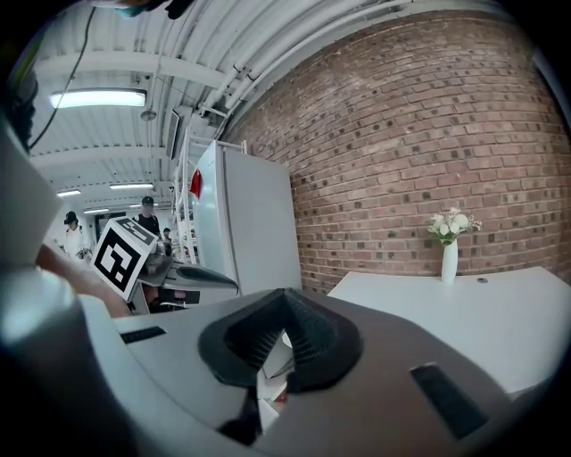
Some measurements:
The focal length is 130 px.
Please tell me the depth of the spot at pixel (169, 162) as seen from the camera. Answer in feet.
about 9.0ft

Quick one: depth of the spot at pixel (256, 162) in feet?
about 2.3ft

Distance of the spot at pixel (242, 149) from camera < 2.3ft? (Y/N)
N

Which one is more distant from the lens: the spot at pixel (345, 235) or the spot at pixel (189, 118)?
the spot at pixel (189, 118)

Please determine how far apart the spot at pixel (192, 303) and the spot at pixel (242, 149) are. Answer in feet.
about 4.9ft

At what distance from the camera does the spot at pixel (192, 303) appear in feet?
about 0.4ft

